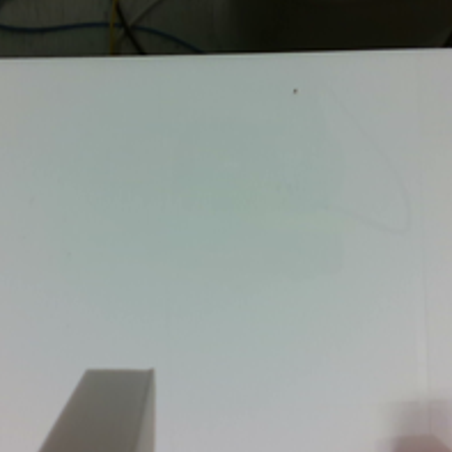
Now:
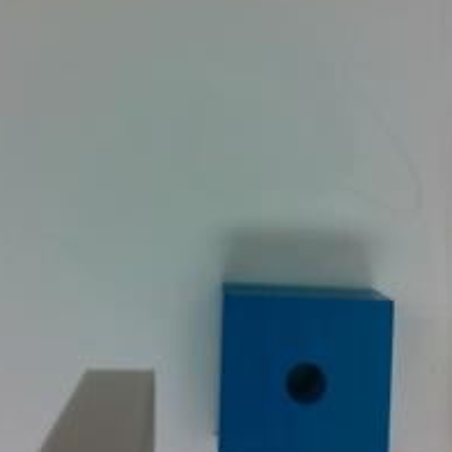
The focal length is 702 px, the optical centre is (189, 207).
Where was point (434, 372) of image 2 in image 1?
out of view
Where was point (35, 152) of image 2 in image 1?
out of view
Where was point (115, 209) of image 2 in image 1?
out of view
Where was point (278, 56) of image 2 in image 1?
[201, 368]
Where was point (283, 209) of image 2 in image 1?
out of view
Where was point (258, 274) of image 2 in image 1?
out of view
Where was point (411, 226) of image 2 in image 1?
out of view
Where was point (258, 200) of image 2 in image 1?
out of view
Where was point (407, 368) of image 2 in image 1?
out of view
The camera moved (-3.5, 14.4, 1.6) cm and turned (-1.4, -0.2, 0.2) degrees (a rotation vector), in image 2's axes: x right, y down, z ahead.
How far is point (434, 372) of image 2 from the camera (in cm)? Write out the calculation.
Match in image 1: out of view, so can't triangulate
Estimated depth ≈ 34.2 cm
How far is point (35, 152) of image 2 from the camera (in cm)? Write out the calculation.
Match in image 1: out of view, so can't triangulate
Estimated depth ≈ 33.7 cm
